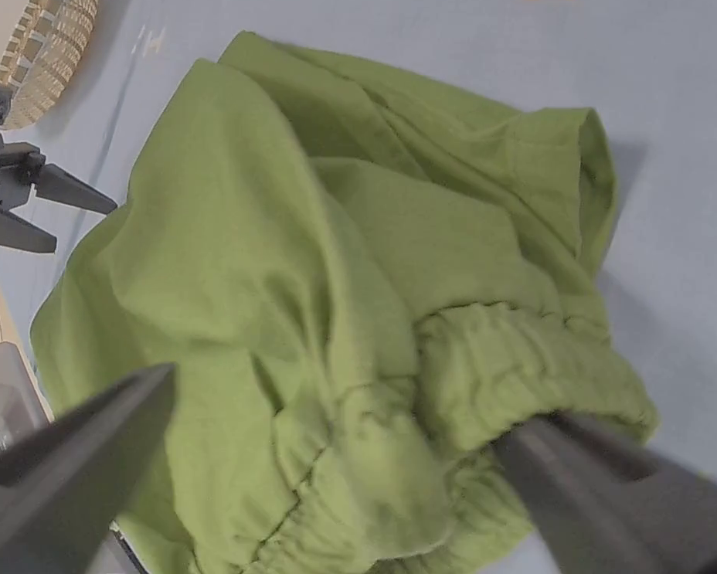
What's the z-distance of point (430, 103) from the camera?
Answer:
Roughly 15.4 cm from the viewpoint.
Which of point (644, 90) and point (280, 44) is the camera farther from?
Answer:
Point (280, 44), by depth.
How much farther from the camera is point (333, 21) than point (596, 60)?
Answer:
6.1 cm farther.
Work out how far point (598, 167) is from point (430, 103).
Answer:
It comes to 7.1 cm.
